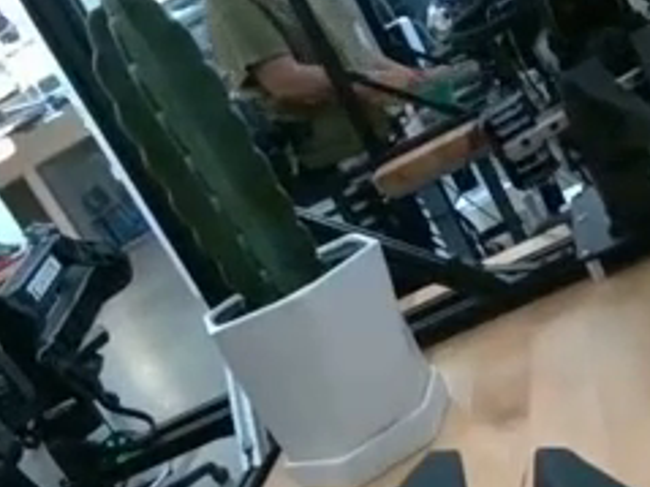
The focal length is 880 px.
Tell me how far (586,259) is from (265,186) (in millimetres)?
280

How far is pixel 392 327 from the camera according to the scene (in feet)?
1.98

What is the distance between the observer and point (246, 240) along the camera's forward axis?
1.990ft

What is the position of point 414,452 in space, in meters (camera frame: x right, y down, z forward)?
(0.063, 0.144, 0.596)

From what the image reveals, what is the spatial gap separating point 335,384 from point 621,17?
0.30 m

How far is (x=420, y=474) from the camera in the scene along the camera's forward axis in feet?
0.32

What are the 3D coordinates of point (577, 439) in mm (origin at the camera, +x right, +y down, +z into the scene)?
(147, 113, 490)

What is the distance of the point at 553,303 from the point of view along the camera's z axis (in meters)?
0.71

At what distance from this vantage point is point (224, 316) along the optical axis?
25.41 inches

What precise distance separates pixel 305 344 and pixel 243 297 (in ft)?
0.27

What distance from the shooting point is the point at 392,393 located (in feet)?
1.95

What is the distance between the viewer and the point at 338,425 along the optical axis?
23.22 inches

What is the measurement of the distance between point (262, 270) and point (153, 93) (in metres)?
0.13

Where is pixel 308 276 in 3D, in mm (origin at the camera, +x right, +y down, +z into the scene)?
(-9, 23, 618)

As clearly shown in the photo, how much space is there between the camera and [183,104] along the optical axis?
0.59 metres

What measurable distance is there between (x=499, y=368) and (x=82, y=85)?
1.365 feet

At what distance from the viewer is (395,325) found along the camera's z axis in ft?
2.00

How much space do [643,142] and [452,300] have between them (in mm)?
216
